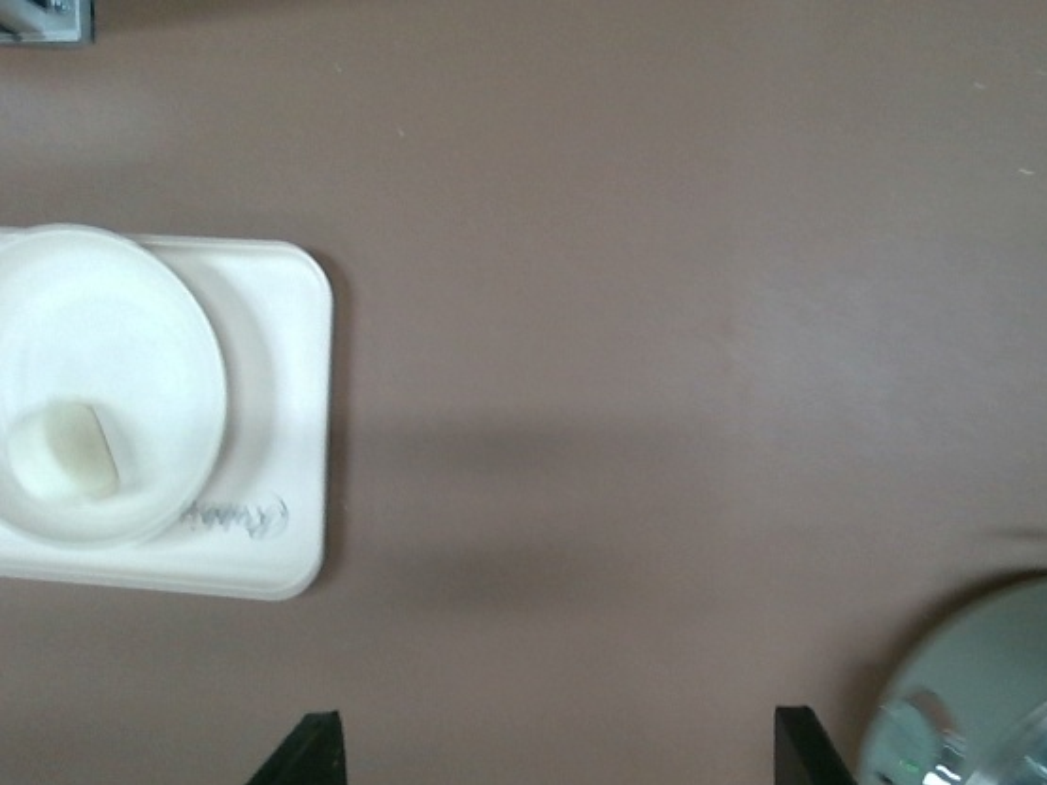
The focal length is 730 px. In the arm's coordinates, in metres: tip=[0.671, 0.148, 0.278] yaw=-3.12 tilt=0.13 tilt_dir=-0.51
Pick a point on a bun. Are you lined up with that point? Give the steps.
Bun: at (72, 451)
Spot straight below the gripper: (640, 530)
Offset right in the image ≈ -0.339 m
Offset up in the image ≈ 0.053 m
Image right, in the arm's axes = (cos(yaw), sin(yaw)) = (cos(-3.12), sin(-3.12)) = (-1.000, -0.022)
Image up, in the arm's axes = (-sin(yaw), cos(yaw)) = (0.022, -1.000)
Move = offset right × image right + offset up × image up = -0.339 × (-1.000, -0.022) + 0.053 × (0.022, -1.000) = (0.340, -0.046) m
New position = tip + move = (0.671, 0.148) + (0.340, -0.046) = (1.011, 0.102) m
Length of the move = √(0.340² + (-0.046)²) = 0.343 m
Lined up (within 0.02 m)? 0.343 ≥ 0.02, so no
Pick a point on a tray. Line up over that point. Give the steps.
Tray: at (276, 434)
Spot straight below the gripper: (640, 530)
Offset right in the image ≈ -0.229 m
Offset up in the image ≈ 0.061 m
Image right, in the arm's axes = (cos(yaw), sin(yaw)) = (cos(-3.12), sin(-3.12)) = (-1.000, -0.022)
Image up, in the arm's axes = (-sin(yaw), cos(yaw)) = (0.022, -1.000)
Move = offset right × image right + offset up × image up = -0.229 × (-1.000, -0.022) + 0.061 × (0.022, -1.000) = (0.230, -0.056) m
New position = tip + move = (0.671, 0.148) + (0.230, -0.056) = (0.901, 0.092) m
Length of the move = √(0.230² + (-0.056)²) = 0.237 m
Already lined up (within 0.02 m)? 0.237 ≥ 0.02, so no
